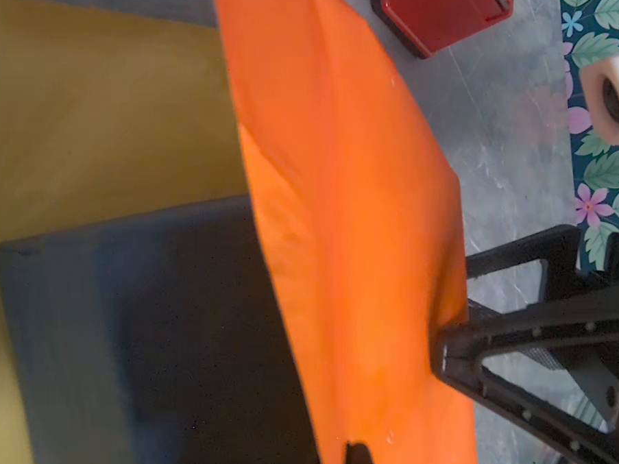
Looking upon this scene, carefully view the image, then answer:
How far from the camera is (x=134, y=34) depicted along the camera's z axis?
16.6 centimetres

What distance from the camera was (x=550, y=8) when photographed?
54.0cm

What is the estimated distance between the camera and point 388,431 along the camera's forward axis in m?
0.129

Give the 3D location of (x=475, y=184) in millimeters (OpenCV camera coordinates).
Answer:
(139, -37, 370)

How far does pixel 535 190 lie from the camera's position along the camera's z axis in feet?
1.580

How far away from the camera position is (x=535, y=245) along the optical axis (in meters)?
0.211

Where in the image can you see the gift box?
(143, 363)

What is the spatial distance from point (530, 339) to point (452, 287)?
1.57 inches

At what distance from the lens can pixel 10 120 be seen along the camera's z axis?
14.0 cm

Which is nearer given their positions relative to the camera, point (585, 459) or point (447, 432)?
point (585, 459)

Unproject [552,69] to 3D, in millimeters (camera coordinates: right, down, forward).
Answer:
(306, -191, 542)

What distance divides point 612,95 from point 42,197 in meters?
0.197

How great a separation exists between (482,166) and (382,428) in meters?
0.302

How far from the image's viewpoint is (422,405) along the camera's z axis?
0.150 meters

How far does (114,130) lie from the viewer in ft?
0.529

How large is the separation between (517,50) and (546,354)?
1.118 feet
